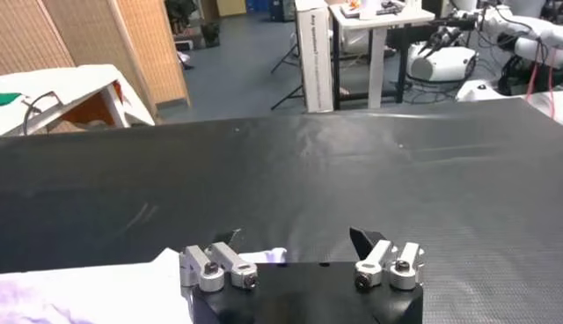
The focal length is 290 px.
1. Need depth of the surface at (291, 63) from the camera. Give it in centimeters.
340 cm.
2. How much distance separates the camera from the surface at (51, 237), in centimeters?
38 cm.
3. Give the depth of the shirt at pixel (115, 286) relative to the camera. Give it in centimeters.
30 cm.
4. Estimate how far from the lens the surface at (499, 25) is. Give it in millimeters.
1197 mm.
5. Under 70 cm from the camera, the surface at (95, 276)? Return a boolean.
True
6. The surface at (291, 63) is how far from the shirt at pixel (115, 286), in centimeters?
339 cm.
